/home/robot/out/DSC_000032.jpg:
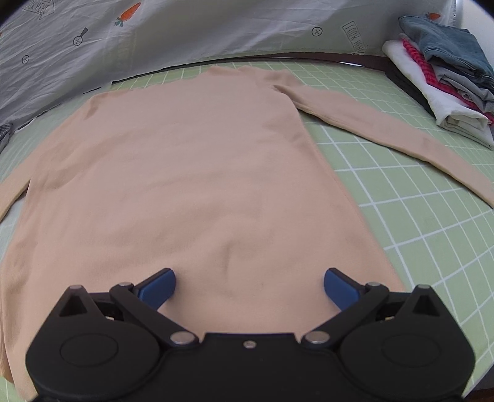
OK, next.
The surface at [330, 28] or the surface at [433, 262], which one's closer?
The surface at [433, 262].
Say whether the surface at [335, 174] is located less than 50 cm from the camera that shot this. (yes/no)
Yes.
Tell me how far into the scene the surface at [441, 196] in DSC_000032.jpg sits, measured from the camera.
Roughly 20.7 cm.
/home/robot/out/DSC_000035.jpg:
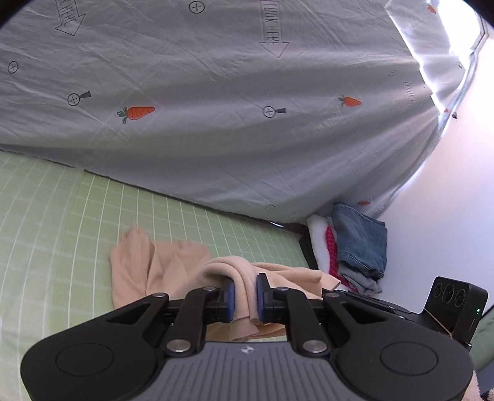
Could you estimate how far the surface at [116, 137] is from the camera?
Roughly 38.2 cm.
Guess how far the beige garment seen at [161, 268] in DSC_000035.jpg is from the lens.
Roughly 36.5 cm.
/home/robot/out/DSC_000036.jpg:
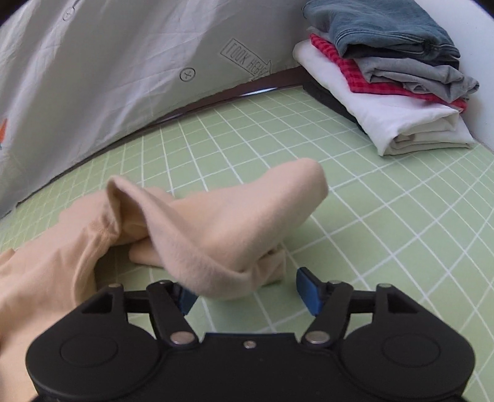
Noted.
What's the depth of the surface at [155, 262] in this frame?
Roughly 17.9 cm.
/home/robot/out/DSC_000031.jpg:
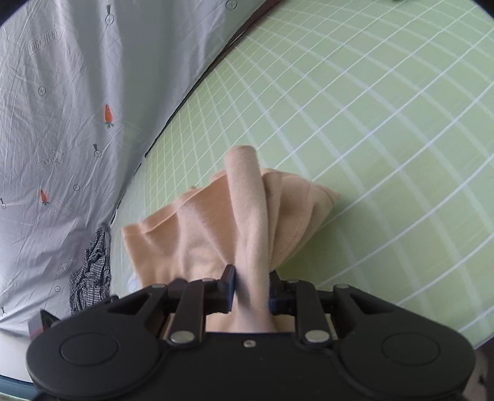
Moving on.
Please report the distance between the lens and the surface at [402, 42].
Roughly 16.6 cm.
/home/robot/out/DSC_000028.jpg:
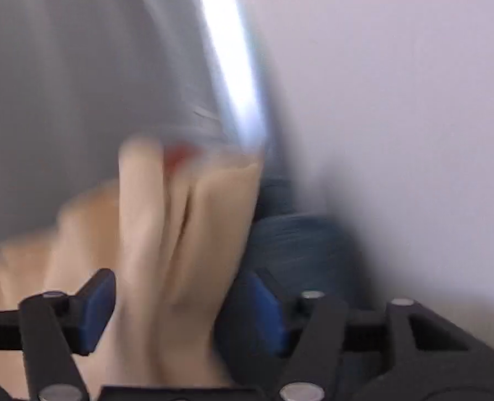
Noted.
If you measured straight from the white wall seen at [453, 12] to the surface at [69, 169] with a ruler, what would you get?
Roughly 28.4 cm.
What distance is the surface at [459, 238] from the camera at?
Roughly 12.0 cm.
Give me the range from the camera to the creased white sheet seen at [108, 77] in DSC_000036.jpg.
Roughly 30.5 cm.
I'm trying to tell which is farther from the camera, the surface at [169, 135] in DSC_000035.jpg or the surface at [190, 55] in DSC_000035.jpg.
The surface at [169, 135] in DSC_000035.jpg.
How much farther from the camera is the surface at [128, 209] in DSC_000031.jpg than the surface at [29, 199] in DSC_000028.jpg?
34.9 cm.
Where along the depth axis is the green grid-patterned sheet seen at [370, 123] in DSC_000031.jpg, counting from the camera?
Roughly 18.6 cm.
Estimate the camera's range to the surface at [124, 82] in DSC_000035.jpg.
Roughly 32.7 cm.
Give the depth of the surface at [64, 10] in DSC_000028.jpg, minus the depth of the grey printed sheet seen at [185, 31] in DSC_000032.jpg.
-13.7 cm.
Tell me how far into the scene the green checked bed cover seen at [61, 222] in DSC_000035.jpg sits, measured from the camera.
Roughly 30.5 cm.
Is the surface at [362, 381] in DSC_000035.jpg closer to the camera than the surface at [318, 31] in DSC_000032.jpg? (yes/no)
Yes.
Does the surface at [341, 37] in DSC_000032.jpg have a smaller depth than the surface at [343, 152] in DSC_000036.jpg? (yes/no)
No.
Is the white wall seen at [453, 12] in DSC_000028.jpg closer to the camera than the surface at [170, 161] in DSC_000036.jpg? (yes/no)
Yes.
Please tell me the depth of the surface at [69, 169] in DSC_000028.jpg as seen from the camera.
Roughly 29.6 cm.
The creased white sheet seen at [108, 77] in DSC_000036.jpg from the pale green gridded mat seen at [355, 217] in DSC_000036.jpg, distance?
Roughly 45.1 cm.
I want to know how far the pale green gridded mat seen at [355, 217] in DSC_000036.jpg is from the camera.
Roughly 19.9 cm.
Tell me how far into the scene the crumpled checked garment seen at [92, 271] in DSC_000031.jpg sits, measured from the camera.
Roughly 65.9 cm.
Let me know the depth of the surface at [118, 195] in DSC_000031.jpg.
Roughly 71.9 cm.
